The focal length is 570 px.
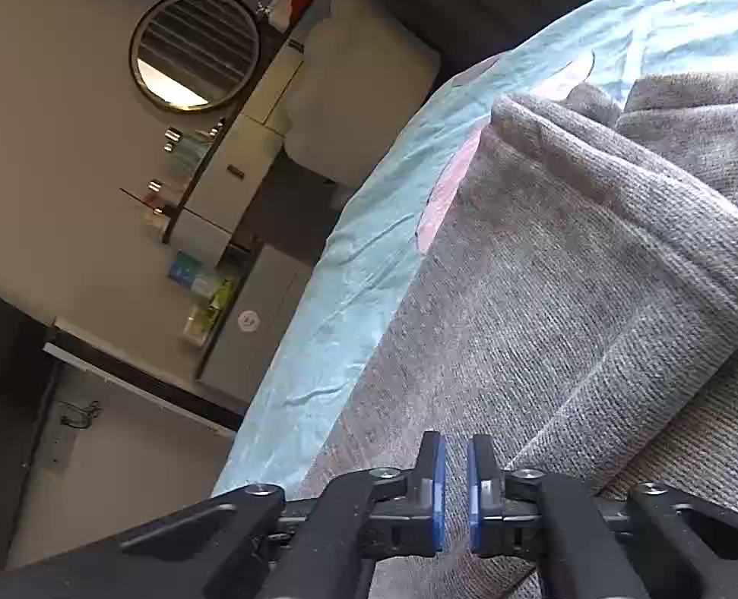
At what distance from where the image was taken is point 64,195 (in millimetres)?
1660

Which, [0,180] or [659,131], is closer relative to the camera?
[659,131]

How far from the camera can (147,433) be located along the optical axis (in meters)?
1.834

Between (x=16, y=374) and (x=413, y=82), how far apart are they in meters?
1.543

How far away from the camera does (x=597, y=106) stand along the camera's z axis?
0.643 ft

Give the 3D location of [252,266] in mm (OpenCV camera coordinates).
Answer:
(-307, -88, 1475)

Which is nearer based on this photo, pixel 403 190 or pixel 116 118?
pixel 403 190

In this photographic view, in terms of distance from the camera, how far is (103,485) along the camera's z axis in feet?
5.948

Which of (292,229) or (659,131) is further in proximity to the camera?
(292,229)

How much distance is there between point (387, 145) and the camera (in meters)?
1.310

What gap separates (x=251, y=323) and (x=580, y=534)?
4.682 feet

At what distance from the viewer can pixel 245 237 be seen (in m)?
1.521

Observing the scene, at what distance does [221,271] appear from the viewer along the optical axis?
66.18 inches

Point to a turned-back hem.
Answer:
(635, 224)

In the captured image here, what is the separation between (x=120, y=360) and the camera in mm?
1549

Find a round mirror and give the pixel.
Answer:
(195, 51)

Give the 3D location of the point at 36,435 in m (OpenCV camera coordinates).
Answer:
(-1.167, 0.449, 1.684)

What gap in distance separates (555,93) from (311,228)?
1.323m

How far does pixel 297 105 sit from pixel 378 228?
0.908 metres
